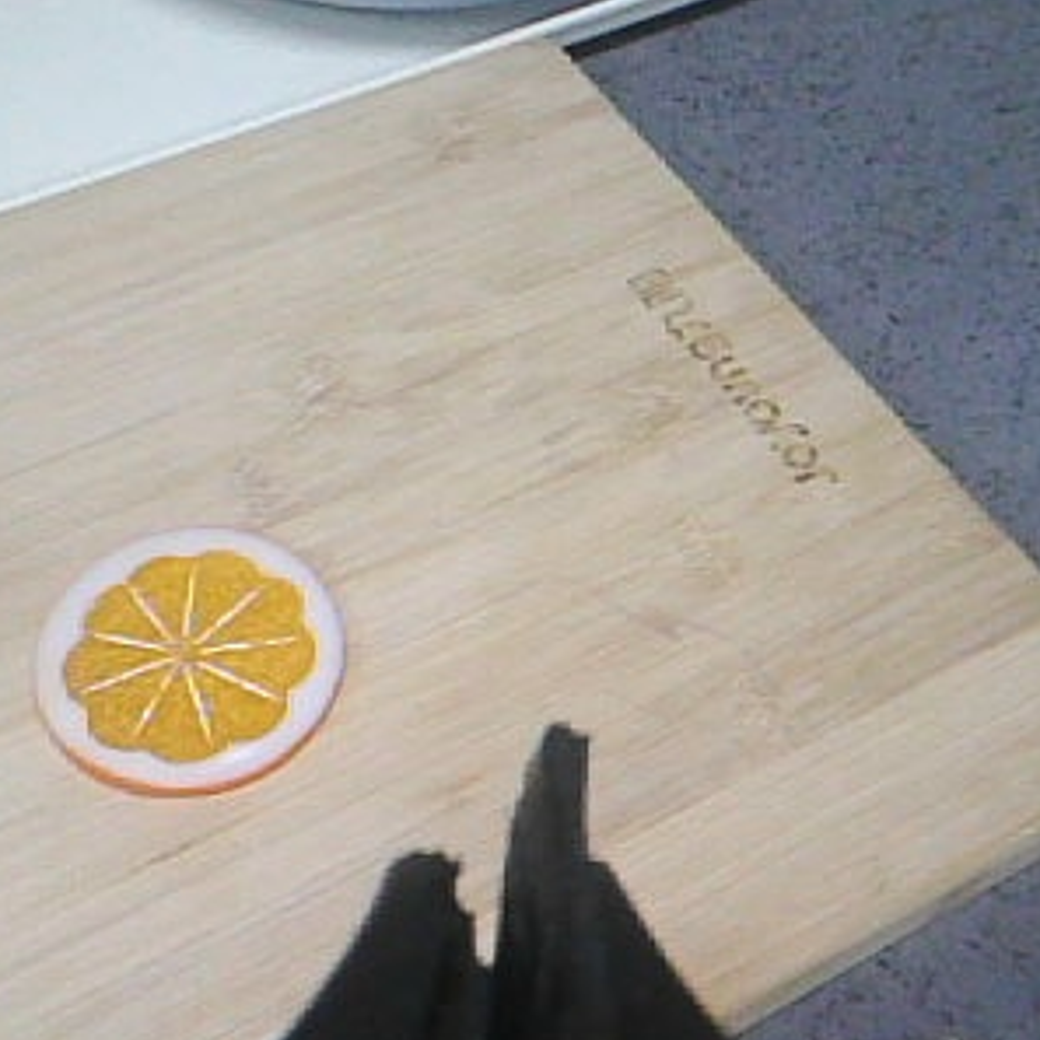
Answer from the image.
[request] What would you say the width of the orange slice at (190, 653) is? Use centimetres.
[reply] 5.6
